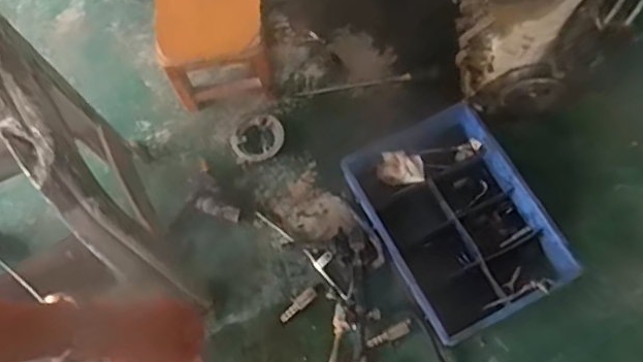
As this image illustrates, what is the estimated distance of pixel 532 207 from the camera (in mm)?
1274

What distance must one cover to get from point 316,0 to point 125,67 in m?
0.524

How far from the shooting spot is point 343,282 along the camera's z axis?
1290mm

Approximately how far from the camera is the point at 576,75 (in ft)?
3.820

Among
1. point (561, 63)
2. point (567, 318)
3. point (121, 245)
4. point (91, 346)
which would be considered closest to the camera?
point (91, 346)

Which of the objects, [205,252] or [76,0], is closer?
[205,252]

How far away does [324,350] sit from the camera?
124.2 cm

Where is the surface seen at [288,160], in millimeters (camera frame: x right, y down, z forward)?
(-75, -47, 1389)

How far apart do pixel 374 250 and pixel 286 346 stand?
27.1cm

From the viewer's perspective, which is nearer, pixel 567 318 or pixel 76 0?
pixel 567 318

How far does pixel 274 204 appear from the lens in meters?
1.345

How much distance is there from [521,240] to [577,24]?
443 mm

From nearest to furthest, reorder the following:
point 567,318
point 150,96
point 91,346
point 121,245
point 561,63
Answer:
point 91,346, point 121,245, point 561,63, point 567,318, point 150,96

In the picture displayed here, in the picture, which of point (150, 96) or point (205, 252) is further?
point (150, 96)

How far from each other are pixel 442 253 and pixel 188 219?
1.817 feet

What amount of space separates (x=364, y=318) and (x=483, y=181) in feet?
1.247

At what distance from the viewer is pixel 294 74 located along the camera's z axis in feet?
4.878

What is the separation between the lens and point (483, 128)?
1318 millimetres

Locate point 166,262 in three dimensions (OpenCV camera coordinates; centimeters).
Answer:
(-33.3, 17.6, 131.5)

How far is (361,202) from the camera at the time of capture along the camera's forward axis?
1299mm

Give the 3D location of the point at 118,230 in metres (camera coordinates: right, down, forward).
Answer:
(-0.301, 0.073, 0.904)

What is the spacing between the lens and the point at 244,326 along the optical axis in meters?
1.278

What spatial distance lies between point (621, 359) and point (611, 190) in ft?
1.198
